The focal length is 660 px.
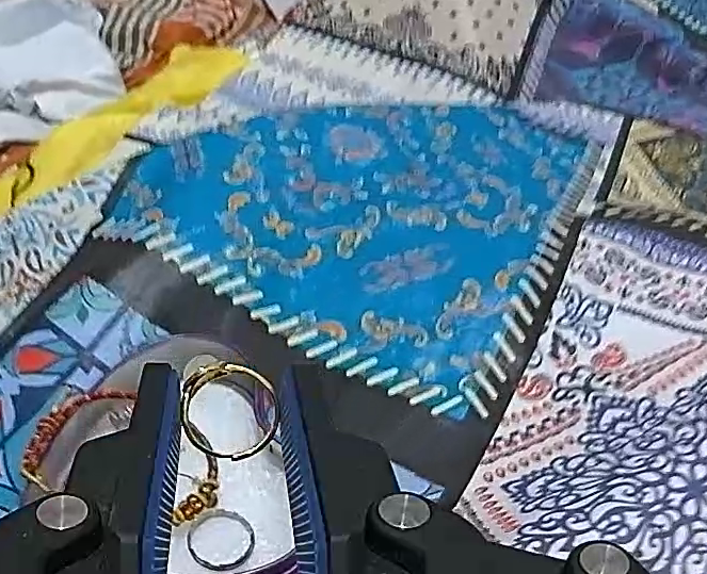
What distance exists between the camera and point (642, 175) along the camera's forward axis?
15.91 inches

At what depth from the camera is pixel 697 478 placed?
198 millimetres

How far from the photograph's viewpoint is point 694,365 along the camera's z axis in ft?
0.83

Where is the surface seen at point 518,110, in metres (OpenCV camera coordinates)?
(0.121, -0.122, 0.451)

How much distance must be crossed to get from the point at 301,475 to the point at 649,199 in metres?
0.36

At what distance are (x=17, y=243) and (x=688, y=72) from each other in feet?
1.96

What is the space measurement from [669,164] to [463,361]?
23.7 cm

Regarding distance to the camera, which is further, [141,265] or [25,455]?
[141,265]

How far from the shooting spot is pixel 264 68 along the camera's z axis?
0.56 m

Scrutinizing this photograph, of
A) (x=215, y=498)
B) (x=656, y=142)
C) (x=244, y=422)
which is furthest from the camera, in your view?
(x=656, y=142)

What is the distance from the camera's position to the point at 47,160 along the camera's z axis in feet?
1.45

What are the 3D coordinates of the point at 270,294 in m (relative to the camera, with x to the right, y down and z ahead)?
(-0.038, 0.003, 0.298)

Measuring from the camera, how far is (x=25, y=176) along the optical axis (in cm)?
44.1

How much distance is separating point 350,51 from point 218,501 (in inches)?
17.74

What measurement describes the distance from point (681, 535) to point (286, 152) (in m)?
0.27

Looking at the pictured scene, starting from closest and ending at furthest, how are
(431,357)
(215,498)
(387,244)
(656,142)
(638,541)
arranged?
(638,541)
(215,498)
(431,357)
(387,244)
(656,142)

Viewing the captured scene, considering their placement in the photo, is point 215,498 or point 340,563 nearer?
point 340,563

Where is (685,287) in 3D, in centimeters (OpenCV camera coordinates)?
(16.7, 0.3, 30.0)

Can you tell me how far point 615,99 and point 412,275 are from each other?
0.35 meters

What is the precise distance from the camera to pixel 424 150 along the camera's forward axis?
38.6 cm

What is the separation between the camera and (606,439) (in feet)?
0.79

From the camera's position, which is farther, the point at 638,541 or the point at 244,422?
the point at 244,422

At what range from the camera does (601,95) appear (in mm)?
548
